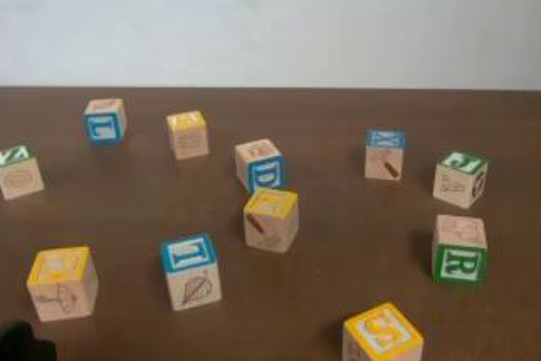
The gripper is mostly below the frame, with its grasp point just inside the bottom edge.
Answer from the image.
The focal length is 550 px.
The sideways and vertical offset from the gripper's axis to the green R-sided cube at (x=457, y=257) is 3.6 inches right and 5.0 inches down.
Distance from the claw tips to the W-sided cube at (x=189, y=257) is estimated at 9.4 inches.
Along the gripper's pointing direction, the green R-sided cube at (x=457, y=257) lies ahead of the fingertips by 8.2 inches.
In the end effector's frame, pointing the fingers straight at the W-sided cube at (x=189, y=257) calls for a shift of 2.8 inches left and 4.6 inches down.
